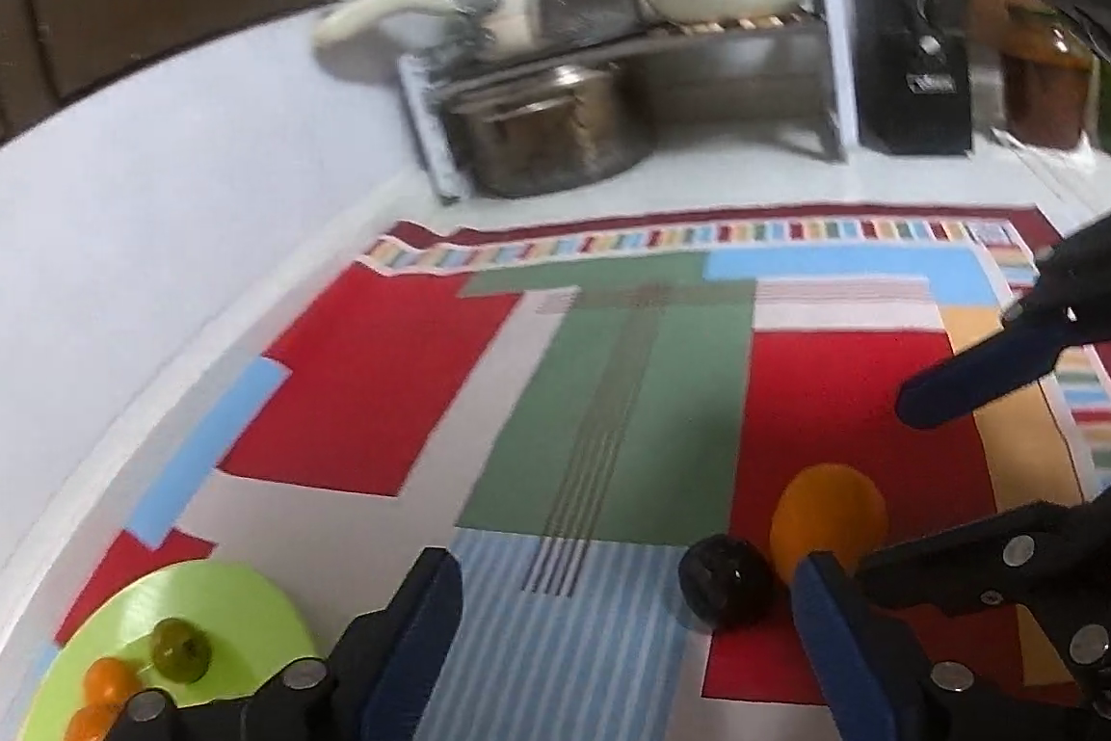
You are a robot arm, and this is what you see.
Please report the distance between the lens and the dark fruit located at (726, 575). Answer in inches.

Approx. 6.4 inches

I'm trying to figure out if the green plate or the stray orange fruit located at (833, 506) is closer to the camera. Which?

The stray orange fruit

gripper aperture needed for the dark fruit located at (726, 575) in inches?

Approx. 1.1 inches

